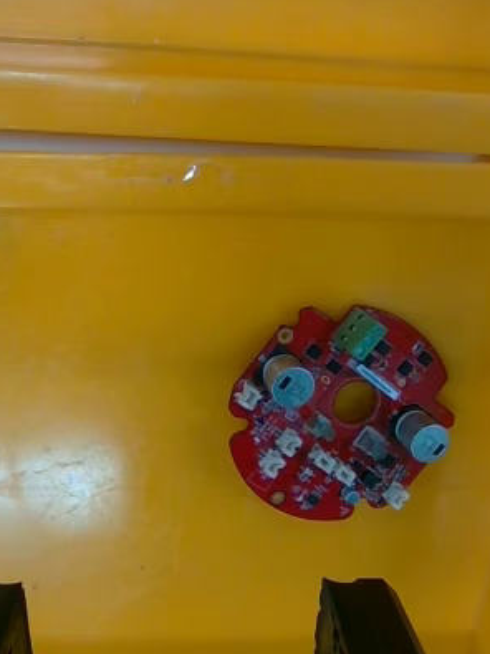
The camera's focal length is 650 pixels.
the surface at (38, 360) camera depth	24.6 centimeters
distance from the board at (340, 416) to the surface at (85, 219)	12.8 centimeters
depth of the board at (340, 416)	27.1 centimeters
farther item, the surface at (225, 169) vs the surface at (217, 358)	the surface at (217, 358)
